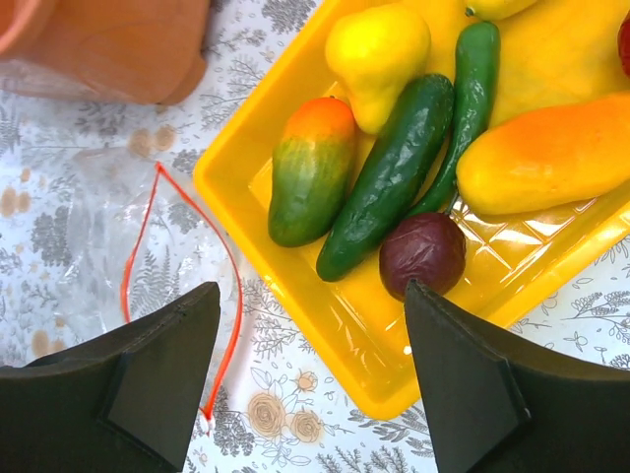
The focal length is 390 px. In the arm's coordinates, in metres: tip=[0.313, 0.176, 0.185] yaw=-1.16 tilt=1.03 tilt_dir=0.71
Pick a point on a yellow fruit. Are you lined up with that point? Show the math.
Yellow fruit: at (379, 44)
Spot straight below the gripper: (394, 283)
Gap right in the picture ≈ 0.000 m
Gap up in the picture ≈ 0.154 m
Picture right, in the arm's axes = (cos(yaw), sin(yaw)) = (cos(-1.16), sin(-1.16)) = (0.399, -0.917)
Picture up, in the arm's axes = (-sin(yaw), cos(yaw)) = (0.917, 0.399)
Move = gap right × picture right + gap up × picture up = 0.000 × (0.399, -0.917) + 0.154 × (0.917, 0.399) = (0.141, 0.061) m
Target = tip + move = (0.313, 0.176) + (0.141, 0.061) = (0.454, 0.237) m
Distance to move = √(0.141² + 0.061²) = 0.154 m
Lined up (within 0.02 m)? 0.154 ≥ 0.02, so no
